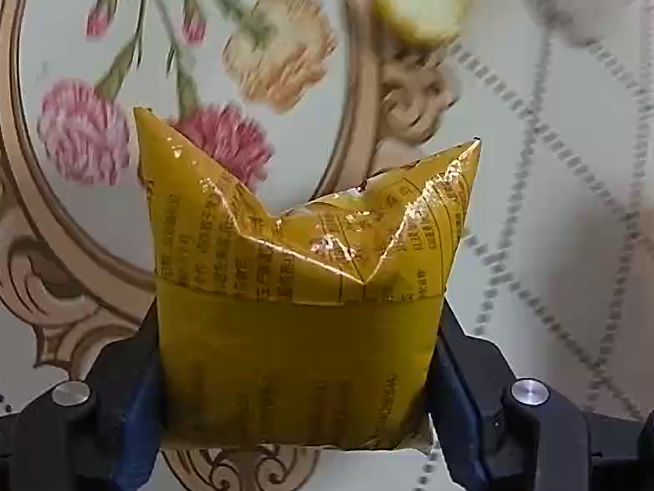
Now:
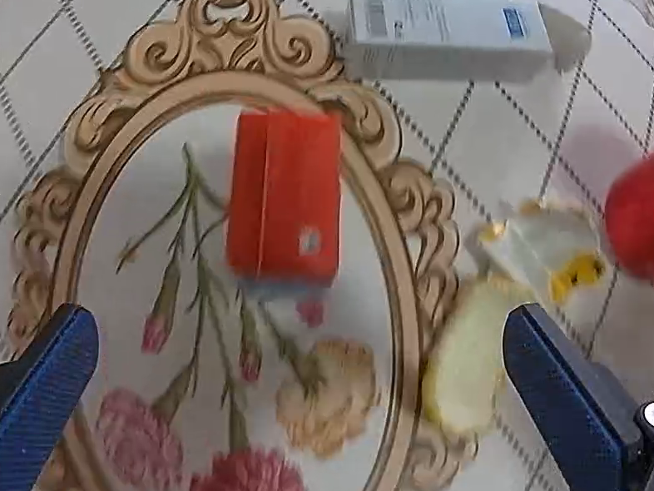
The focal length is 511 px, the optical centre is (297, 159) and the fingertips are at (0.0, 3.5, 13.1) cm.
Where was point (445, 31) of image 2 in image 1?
out of view
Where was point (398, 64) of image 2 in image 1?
out of view
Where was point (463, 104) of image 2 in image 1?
out of view
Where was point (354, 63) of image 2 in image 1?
out of view
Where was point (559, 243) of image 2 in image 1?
out of view
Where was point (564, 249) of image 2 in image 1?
out of view
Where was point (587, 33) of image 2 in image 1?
out of view
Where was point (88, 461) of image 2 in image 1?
[29, 168]
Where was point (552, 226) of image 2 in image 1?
out of view
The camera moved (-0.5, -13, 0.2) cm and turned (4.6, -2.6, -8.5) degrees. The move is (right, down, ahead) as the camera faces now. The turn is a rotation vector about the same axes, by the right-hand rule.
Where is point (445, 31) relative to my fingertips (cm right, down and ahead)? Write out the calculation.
Same point in image 1: out of view, so can't triangulate
Depth ≈ 23.0 cm
Right of the camera ≈ 7.0 cm
Down from the camera ≈ -6.1 cm
Offset = (right, down, depth) - fingertips = (7.0, -6.1, 23.0) - (0.0, 3.5, 13.1) = (7.0, -9.6, 9.9) cm
Between the fingers? no
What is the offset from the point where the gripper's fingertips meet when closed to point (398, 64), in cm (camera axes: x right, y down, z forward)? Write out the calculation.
Same point in image 1: out of view, so can't triangulate
Depth ≈ 24.3 cm
Right of the camera ≈ 4.9 cm
Down from the camera ≈ -4.7 cm
Offset = (right, down, depth) - fingertips = (4.9, -4.7, 24.3) - (0.0, 3.5, 13.1) = (4.9, -8.2, 11.2) cm
Between the fingers? no
